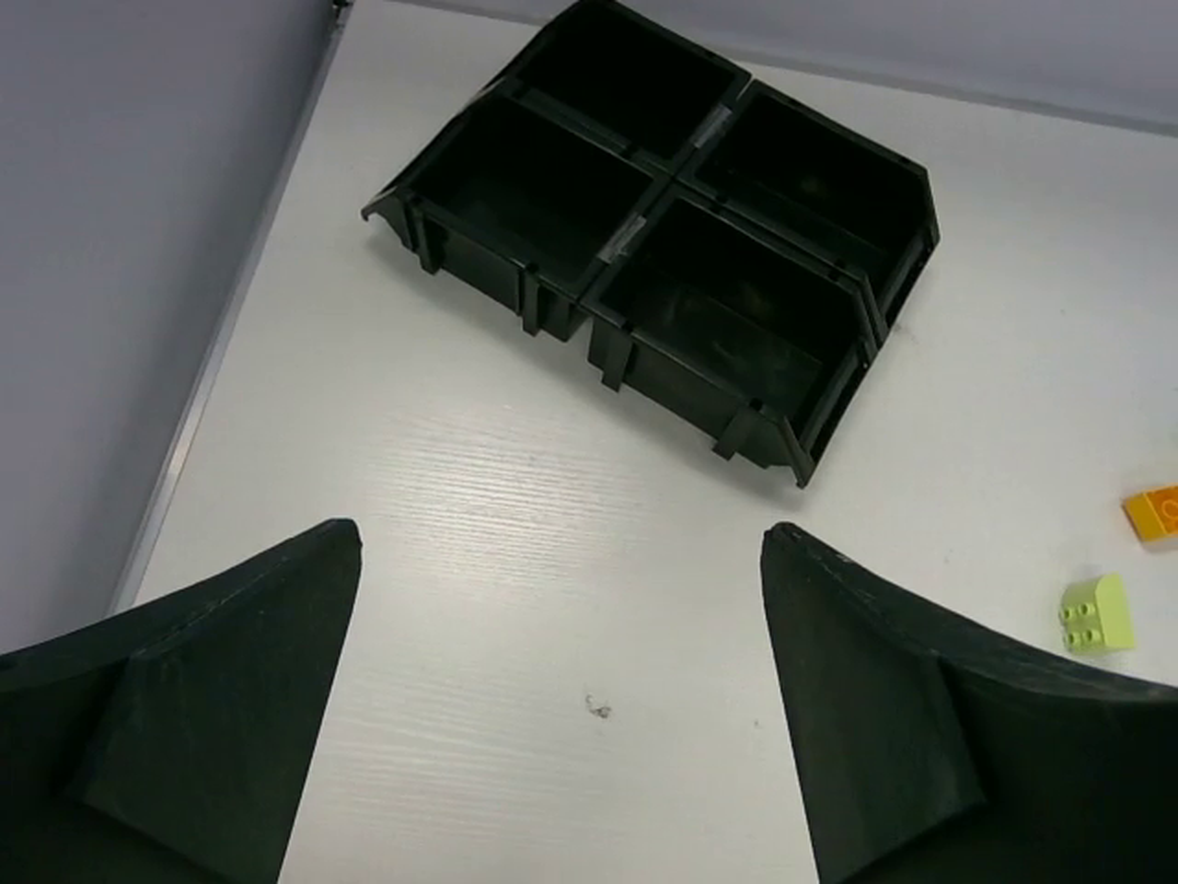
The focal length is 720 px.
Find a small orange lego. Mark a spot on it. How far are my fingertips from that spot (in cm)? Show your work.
Where the fingertips would meet: at (554, 535), depth ≈ 14.9 cm
Small orange lego: at (1151, 511), depth ≈ 47.5 cm
Forward = object depth - fingertip depth = 47.5 - 14.9 = 32.6 cm
Right of the fingertips ≈ 38.7 cm
Down from the fingertips ≈ 2.2 cm
Distance = √(forward² + right² + down²) = √(32.6² + 38.7² + 2.2²) = 50.6 cm
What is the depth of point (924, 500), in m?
0.487
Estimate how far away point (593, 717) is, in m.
0.421
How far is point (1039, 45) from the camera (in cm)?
61.3
